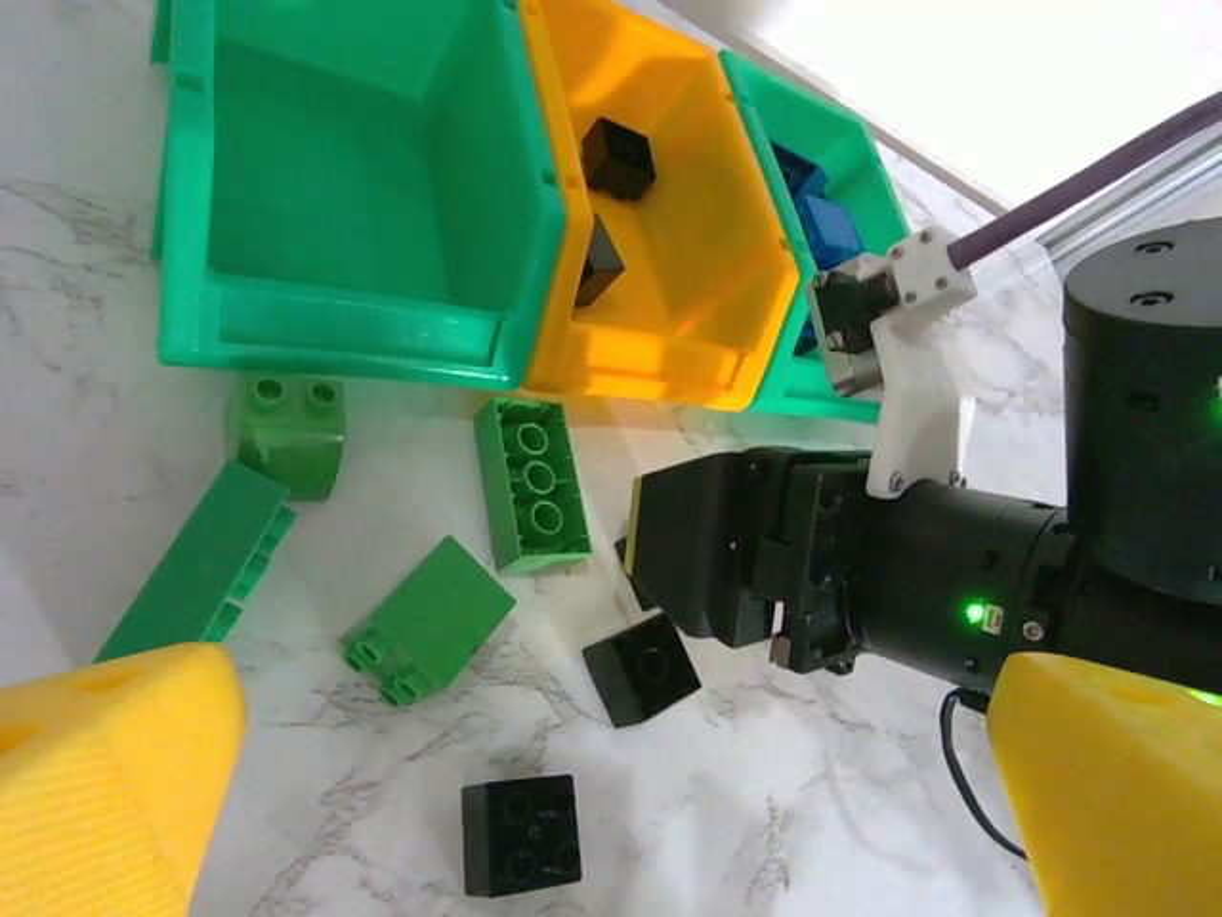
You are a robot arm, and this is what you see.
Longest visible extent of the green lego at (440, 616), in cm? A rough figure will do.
5 centimeters.
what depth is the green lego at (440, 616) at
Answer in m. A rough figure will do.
0.23 meters.
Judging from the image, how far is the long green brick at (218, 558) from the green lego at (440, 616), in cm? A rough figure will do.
6 centimeters.
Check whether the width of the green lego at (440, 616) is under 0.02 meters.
No.
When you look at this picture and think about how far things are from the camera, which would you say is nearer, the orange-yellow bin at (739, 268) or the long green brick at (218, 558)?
The long green brick.
